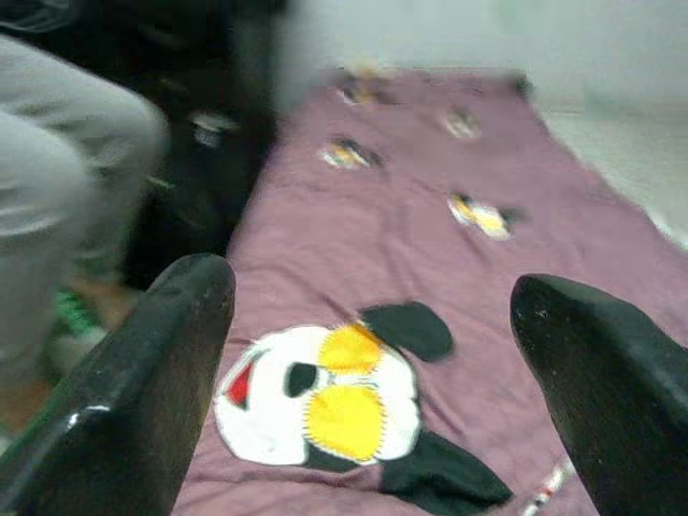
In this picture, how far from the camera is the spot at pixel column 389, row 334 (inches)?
17.7 inches
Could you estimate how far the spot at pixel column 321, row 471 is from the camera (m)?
0.317 metres
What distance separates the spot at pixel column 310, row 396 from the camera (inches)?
15.2 inches
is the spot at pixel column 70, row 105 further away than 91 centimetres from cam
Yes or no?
no
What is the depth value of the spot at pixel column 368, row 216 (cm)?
67.1 centimetres
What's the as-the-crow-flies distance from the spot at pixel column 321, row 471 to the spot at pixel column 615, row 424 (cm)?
28.9 centimetres
